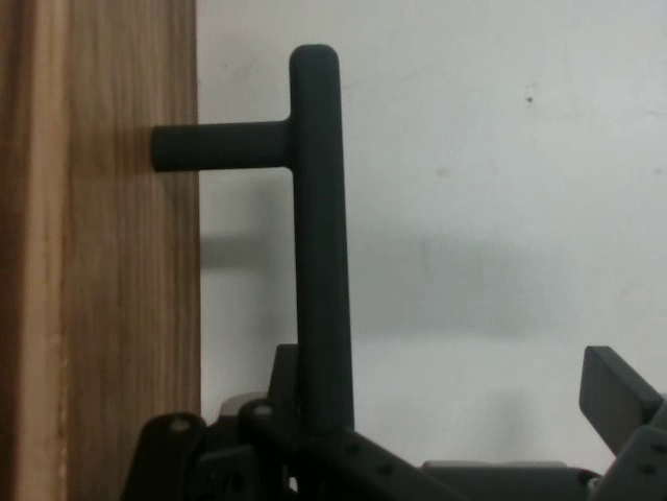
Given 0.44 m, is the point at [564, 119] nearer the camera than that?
yep
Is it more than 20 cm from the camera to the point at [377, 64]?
yep
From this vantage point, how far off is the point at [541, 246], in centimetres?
The depth is 25.4 cm.
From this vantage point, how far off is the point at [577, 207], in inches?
About 10.0 in.
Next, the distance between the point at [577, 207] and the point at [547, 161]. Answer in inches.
Around 0.9 in.
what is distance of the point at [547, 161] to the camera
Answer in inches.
10.1 in from the camera.
